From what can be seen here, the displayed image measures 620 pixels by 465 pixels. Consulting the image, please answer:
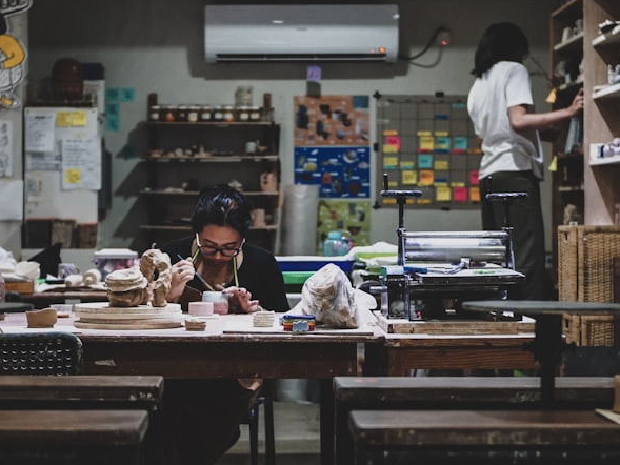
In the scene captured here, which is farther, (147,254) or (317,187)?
(317,187)

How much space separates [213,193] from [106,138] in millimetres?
4495

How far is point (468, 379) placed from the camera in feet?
8.72

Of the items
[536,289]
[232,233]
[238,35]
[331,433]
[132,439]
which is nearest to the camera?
[132,439]

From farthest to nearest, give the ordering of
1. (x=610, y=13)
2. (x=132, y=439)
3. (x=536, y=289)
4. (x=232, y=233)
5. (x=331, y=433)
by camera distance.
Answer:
(x=610, y=13) > (x=536, y=289) > (x=232, y=233) > (x=331, y=433) > (x=132, y=439)

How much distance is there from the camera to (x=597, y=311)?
209cm

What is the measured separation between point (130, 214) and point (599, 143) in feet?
13.0

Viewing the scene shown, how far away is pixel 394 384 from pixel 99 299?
2748 mm

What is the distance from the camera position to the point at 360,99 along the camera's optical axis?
8019mm

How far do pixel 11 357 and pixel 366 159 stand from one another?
563 centimetres

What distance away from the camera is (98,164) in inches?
289

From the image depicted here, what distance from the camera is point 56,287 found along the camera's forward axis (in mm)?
4983

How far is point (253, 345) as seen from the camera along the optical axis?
2.99 metres

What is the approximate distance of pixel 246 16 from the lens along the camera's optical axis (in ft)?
25.0

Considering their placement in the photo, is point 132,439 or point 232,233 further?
point 232,233

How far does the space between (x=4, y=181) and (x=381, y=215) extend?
319cm

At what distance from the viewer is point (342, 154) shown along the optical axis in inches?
316

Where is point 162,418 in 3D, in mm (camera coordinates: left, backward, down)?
(547, -3368, 689)

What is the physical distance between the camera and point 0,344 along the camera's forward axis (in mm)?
2650

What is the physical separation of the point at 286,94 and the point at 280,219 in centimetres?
112

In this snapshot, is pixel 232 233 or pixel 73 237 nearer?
pixel 232 233

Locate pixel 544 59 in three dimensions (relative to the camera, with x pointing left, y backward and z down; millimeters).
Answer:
(-2074, -8112, -1531)

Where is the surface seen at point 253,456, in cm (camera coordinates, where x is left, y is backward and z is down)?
(22, -351, 86)
